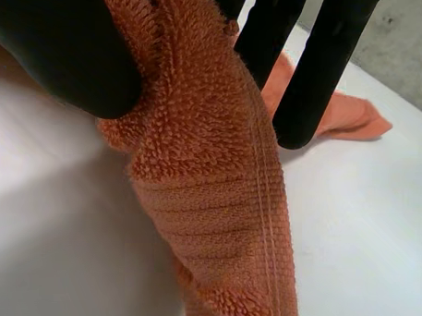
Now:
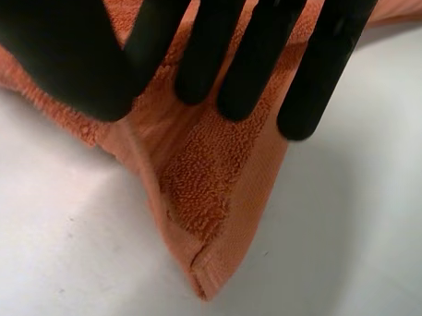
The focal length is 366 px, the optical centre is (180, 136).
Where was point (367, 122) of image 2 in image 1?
[362, 286]
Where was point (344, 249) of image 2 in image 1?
out of view
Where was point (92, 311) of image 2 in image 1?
out of view
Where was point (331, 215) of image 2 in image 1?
out of view
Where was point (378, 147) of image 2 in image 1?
out of view
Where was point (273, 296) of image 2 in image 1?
out of view
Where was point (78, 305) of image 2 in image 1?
out of view
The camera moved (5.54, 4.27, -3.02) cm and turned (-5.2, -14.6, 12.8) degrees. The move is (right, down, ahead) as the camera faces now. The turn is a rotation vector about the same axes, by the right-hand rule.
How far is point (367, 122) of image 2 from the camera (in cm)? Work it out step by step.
In image 1: (362, 286)
Lens distortion: small
Without the rotation = (362, 286) rotated by (5.2, 14.6, -12.8) degrees = (522, 212)
Shift in x = 522 - 367 = 155 px
Pixels from centre = 522 - 180 = 342 px
Depth = (focal length × move right - pixels from centre × move ahead) / shift = (366 × 5.54 - 342 × (-3.02)) / 155 = (2027.64 - (-1032.84)) / 155 = 3060.48 / 155 = 19.7 cm
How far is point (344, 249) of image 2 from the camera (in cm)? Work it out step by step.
In image 1: out of view, so can't triangulate
Depth ≈ 14.2 cm
